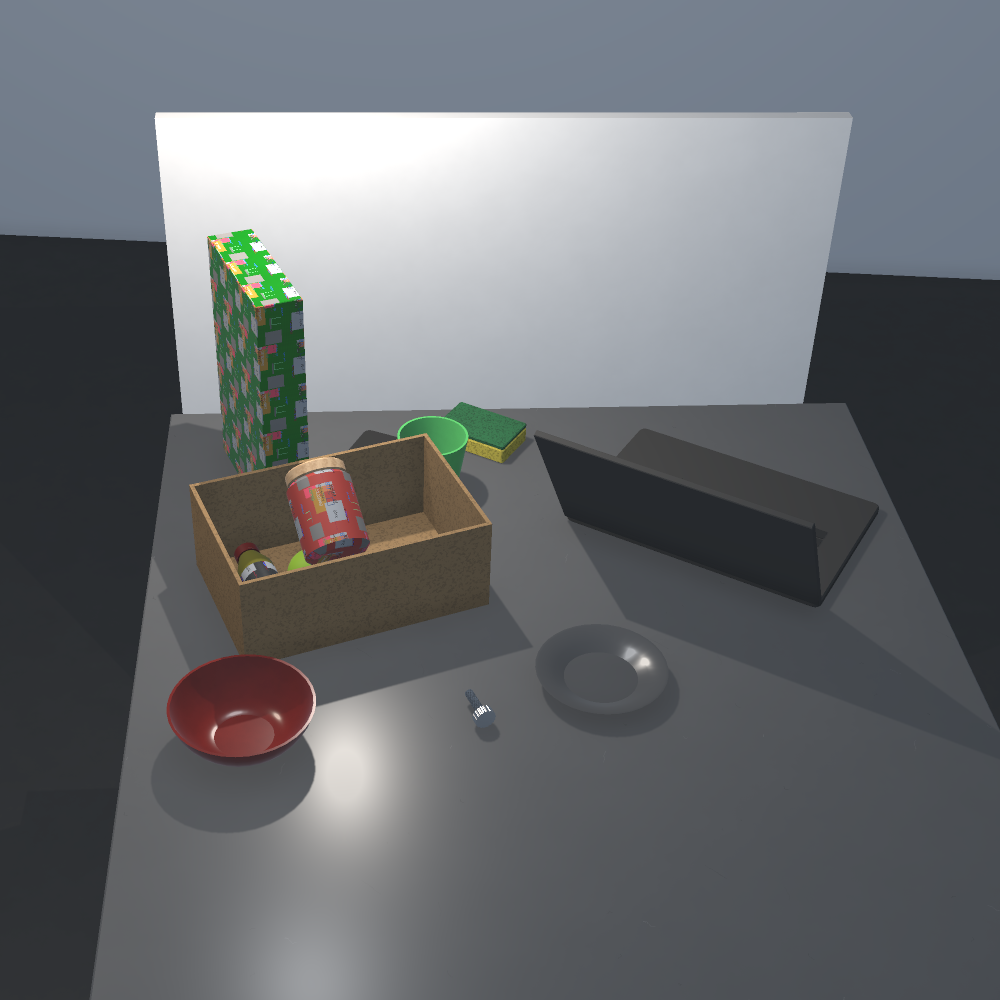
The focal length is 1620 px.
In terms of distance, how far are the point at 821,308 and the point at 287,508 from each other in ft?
8.918

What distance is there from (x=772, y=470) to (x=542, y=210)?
1.695ft

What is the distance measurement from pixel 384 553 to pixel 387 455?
21.1 centimetres

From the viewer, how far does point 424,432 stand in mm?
2107

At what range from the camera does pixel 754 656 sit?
73.65 inches

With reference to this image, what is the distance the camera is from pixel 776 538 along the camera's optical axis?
5.973ft

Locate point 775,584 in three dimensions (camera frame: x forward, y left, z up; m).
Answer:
(1.941, -0.330, -0.101)

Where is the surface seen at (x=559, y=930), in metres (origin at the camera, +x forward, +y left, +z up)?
(1.544, -0.057, -0.410)

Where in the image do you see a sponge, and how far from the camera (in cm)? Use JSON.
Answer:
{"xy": [489, 431], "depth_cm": 217.5}

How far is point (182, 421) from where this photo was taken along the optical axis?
2219 millimetres

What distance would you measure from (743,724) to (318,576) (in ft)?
1.626

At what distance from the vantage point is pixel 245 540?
6.472 ft

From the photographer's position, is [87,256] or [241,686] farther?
[87,256]

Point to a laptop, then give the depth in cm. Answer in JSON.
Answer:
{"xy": [711, 514], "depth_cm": 184.5}

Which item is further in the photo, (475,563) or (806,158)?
(806,158)

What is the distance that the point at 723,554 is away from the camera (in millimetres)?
1934

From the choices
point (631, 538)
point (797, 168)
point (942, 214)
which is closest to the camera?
point (631, 538)

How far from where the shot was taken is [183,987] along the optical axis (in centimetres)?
147.6

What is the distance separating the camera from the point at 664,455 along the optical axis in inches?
85.56
